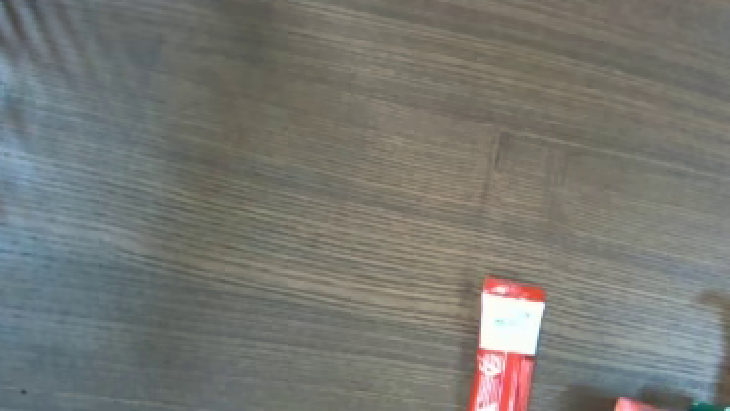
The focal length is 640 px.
**Question:** Please tell me the depth of pixel x=444, y=253 as seen from the camera.
a: 30.1cm
b: 51.3cm
**Answer:** a

**Question:** Pixel x=135, y=30 — depth?
a: 20.9cm
b: 29.6cm
**Answer:** b

**Question:** I'd like to know the distance between pixel x=135, y=30 and pixel x=332, y=354.
a: 16.9cm
b: 35.0cm
**Answer:** a

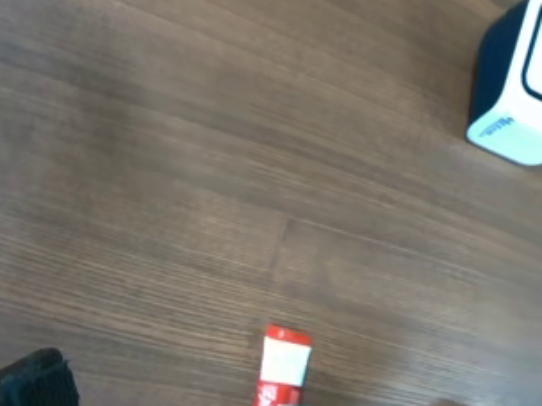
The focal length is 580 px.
**Question:** Please tell me the depth of pixel x=398, y=139 as seen from the camera.
a: 44.7cm
b: 67.6cm
c: 102.1cm
**Answer:** a

**Question:** Pixel x=179, y=324 — depth?
a: 82.0cm
b: 35.6cm
c: 23.4cm
d: 54.0cm
**Answer:** b

**Question:** I'd like to know the distance between pixel x=116, y=40 and pixel x=259, y=113.
a: 10.2cm
b: 19.2cm
c: 36.0cm
**Answer:** a

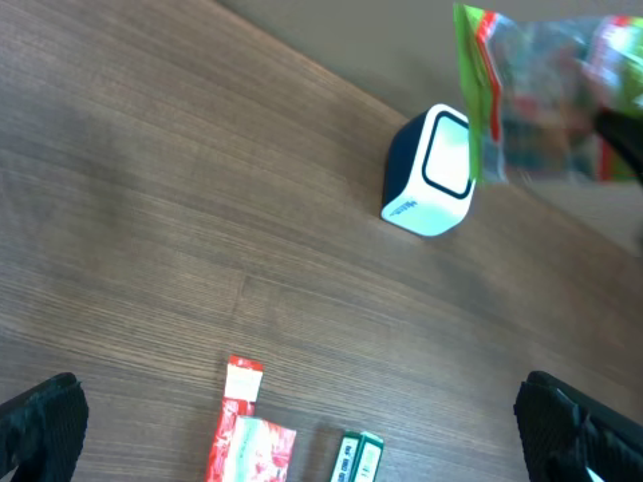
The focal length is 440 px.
**Question:** Please tell me the depth of pixel x=552, y=110 as seen from the camera.
a: 64.6cm
b: 27.6cm
c: 42.2cm
**Answer:** b

**Question:** Pixel x=569, y=98 — depth?
a: 26.5cm
b: 15.6cm
**Answer:** a

**Question:** I'd like to know the distance between pixel x=215, y=67 and pixel x=616, y=433.
a: 45.0cm
b: 71.2cm
**Answer:** a

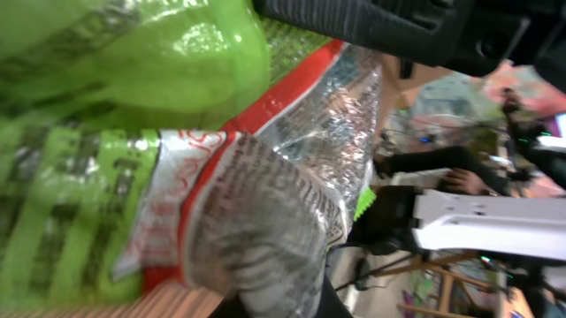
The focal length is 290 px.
**Question:** Please tell me the depth of pixel x=454, y=39 as seen from the camera.
a: 29.3cm
b: 13.0cm
c: 8.7cm
d: 19.5cm
**Answer:** c

**Question:** Pixel x=384, y=163 — depth?
a: 129.7cm
b: 350.6cm
c: 213.2cm
**Answer:** c

**Question:** I'd like to know the distance between pixel x=444, y=93 and pixel x=384, y=163.
a: 75.2cm
b: 48.1cm
**Answer:** a

